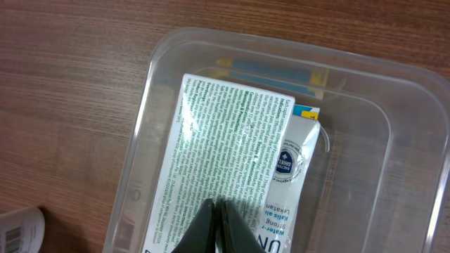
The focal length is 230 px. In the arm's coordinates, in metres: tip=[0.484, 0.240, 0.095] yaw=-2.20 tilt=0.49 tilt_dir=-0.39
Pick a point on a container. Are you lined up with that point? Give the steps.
Container: at (282, 48)
Going straight down, the gripper lands at: (238, 171)
Error right in the picture ≈ 0.038 m
Error up in the picture ≈ 0.107 m
Picture right, in the arm's axes = (cos(yaw), sin(yaw)) = (cos(-2.20), sin(-2.20)) = (-0.589, -0.808)
Picture up, in the arm's axes = (-sin(yaw), cos(yaw)) = (0.808, -0.589)
Move = error right × picture right + error up × picture up = 0.038 × (-0.589, -0.808) + 0.107 × (0.808, -0.589) = (0.064, -0.094) m
New position = tip + move = (0.484, 0.240) + (0.064, -0.094) = (0.548, 0.146) m
Distance to move = √(0.064² + (-0.094)²) = 0.114 m
Lined up (within 0.02 m)? 0.114 ≥ 0.02, so no
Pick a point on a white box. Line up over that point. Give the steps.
White box: at (225, 140)
Going straight down, the gripper lands at: (238, 171)
Error right in the picture ≈ 0.001 m
Error up in the picture ≈ 0.028 m
Picture right, in the arm's axes = (cos(yaw), sin(yaw)) = (cos(-2.20), sin(-2.20)) = (-0.589, -0.808)
Picture up, in the arm's axes = (-sin(yaw), cos(yaw)) = (0.808, -0.589)
Move = error right × picture right + error up × picture up = 0.001 × (-0.589, -0.808) + 0.028 × (0.808, -0.589) = (0.022, -0.017) m
New position = tip + move = (0.484, 0.240) + (0.022, -0.017) = (0.506, 0.223) m
Distance to move = √(0.022² + (-0.017)²) = 0.028 m
Lined up to begin with (within 0.02 m)? 0.028 ≥ 0.02, so no
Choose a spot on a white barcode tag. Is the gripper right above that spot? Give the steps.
White barcode tag: at (17, 230)
Going straight down, the gripper lands at: (238, 171)
Error right in the picture ≈ -0.191 m
Error up in the picture ≈ -0.054 m
Picture right, in the arm's axes = (cos(yaw), sin(yaw)) = (cos(-2.20), sin(-2.20)) = (-0.589, -0.808)
Picture up, in the arm's axes = (-sin(yaw), cos(yaw)) = (0.808, -0.589)
Move = error right × picture right + error up × picture up = -0.191 × (-0.589, -0.808) + (-0.054) × (0.808, -0.589) = (0.069, 0.186) m
New position = tip + move = (0.484, 0.240) + (0.069, 0.186) = (0.553, 0.426) m
Distance to move = √(0.069² + 0.186²) = 0.198 m
Lined up (within 0.02 m)? 0.198 ≥ 0.02, so no
